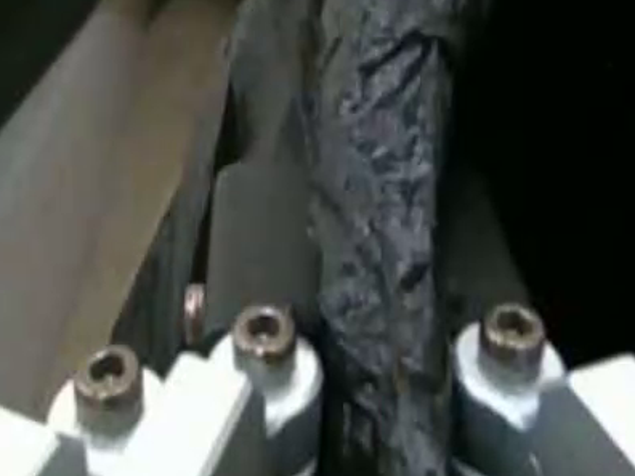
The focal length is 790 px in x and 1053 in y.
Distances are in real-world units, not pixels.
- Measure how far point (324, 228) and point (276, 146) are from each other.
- 1 inch
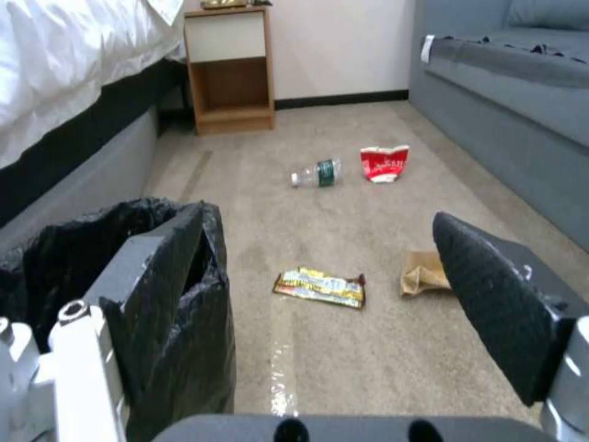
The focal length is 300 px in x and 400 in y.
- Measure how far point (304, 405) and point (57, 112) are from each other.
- 27 inches
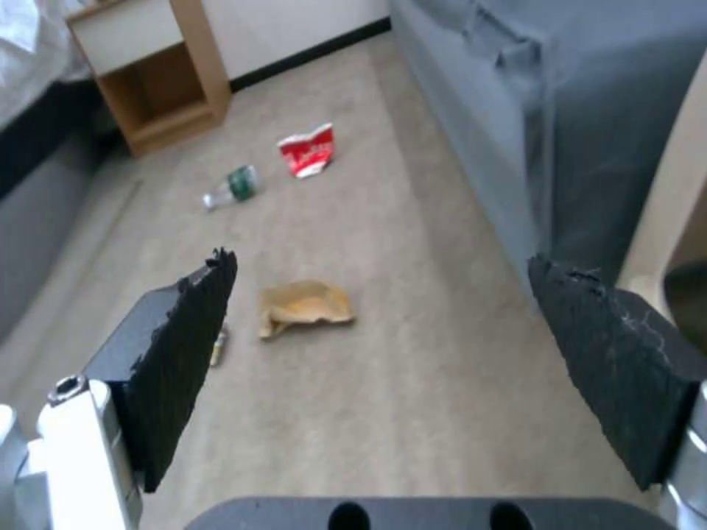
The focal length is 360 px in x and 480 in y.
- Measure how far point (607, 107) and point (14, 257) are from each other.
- 55 inches
